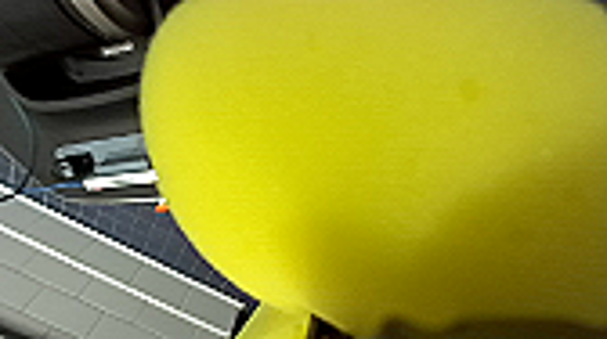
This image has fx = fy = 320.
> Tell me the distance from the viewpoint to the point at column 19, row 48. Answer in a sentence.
Seen from the camera, the point at column 19, row 48 lies at a depth of 11.2 in.
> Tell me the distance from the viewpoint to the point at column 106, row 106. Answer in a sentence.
Seen from the camera, the point at column 106, row 106 lies at a depth of 13.7 in.
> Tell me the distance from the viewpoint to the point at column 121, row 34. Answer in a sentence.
Seen from the camera, the point at column 121, row 34 lies at a depth of 11.2 in.
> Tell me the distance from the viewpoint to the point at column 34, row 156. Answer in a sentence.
Seen from the camera, the point at column 34, row 156 lies at a depth of 15.6 in.
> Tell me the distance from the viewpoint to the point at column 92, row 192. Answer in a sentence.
Seen from the camera, the point at column 92, row 192 lies at a depth of 15.6 in.
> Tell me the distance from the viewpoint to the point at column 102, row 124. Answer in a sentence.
Seen from the camera, the point at column 102, row 124 lies at a depth of 14.1 in.
